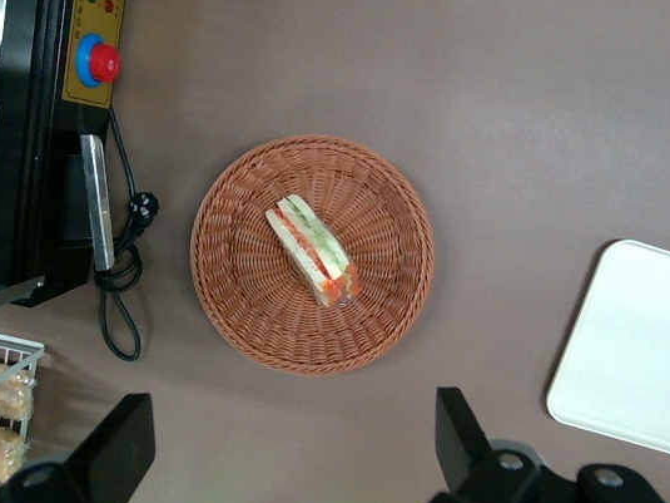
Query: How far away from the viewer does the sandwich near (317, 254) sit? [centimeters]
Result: 55.4
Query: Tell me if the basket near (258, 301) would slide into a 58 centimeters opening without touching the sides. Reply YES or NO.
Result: YES.
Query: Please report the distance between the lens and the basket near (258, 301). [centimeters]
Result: 63.8
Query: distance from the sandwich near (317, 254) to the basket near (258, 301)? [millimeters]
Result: 136
